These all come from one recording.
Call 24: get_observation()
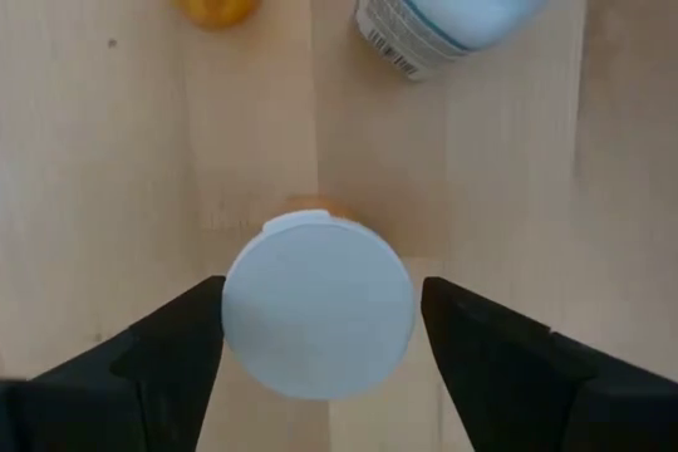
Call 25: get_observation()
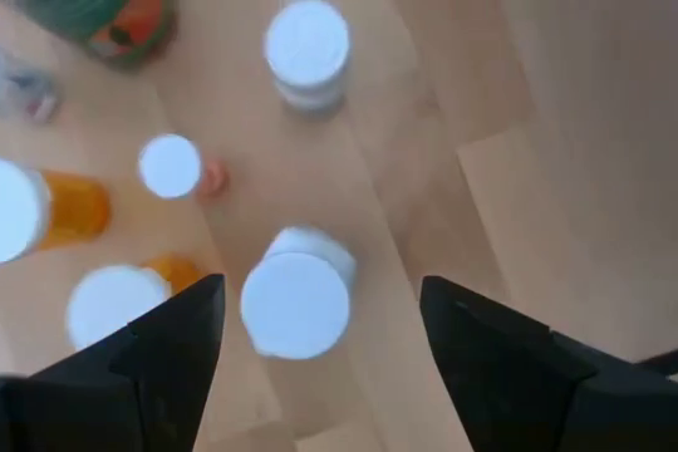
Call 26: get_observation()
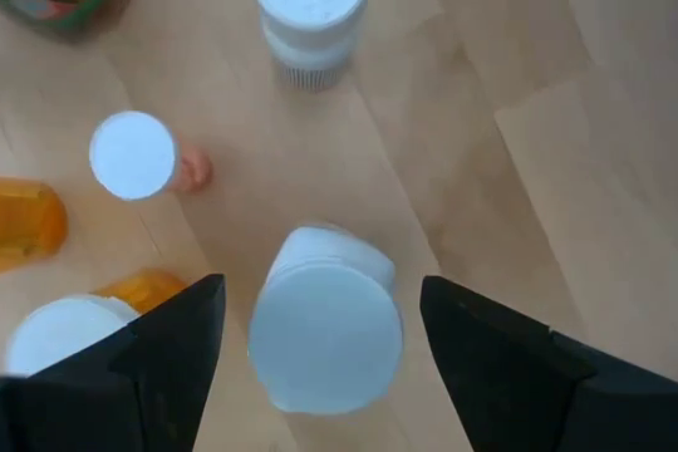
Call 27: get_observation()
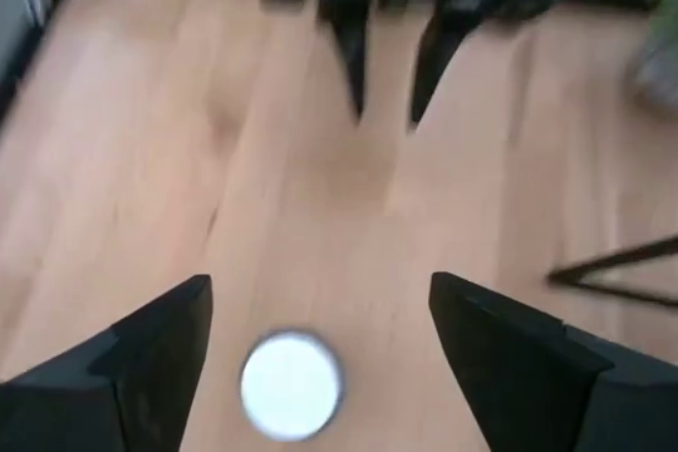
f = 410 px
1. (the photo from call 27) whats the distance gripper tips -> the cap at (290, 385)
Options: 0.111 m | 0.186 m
0.111 m
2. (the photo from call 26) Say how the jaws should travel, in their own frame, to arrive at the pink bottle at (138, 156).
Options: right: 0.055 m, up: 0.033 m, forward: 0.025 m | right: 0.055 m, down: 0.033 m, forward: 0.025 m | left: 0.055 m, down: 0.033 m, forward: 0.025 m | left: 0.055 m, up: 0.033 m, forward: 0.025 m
left: 0.055 m, up: 0.033 m, forward: 0.025 m
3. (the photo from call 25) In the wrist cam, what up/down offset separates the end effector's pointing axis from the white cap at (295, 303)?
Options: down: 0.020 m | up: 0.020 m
down: 0.020 m
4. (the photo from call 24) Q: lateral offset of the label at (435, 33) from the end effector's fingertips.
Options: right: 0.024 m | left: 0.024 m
right: 0.024 m
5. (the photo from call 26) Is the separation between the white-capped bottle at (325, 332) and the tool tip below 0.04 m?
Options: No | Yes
Yes
